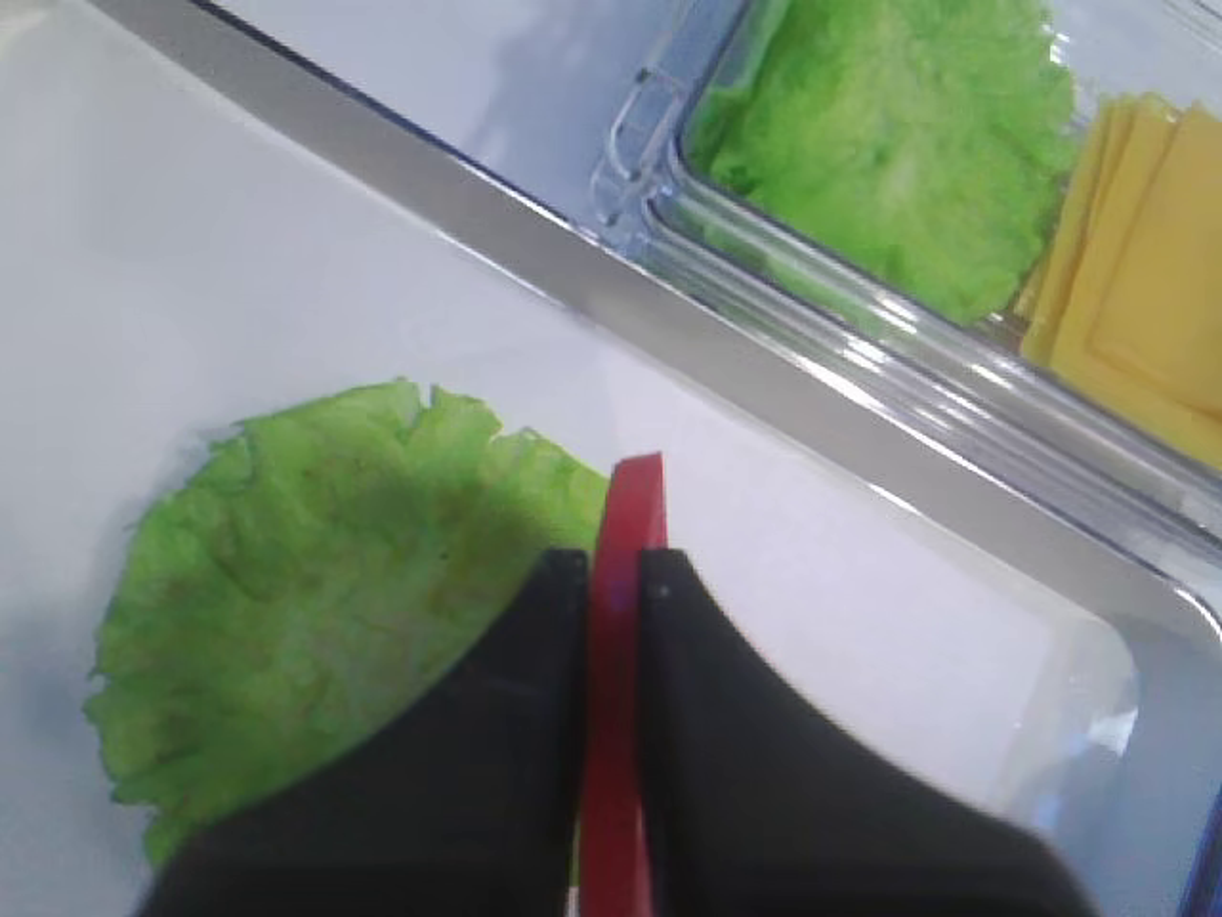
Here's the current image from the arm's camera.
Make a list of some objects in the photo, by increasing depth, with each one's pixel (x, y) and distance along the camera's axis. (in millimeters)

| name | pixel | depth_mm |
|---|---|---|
| green lettuce leaf | [329, 560] | 196 |
| clear plastic container | [970, 390] | 210 |
| orange cheese slice | [1043, 300] | 234 |
| green lettuce leaf | [928, 146] | 234 |
| orange cheese slice | [1159, 323] | 236 |
| orange cheese slice | [1123, 197] | 242 |

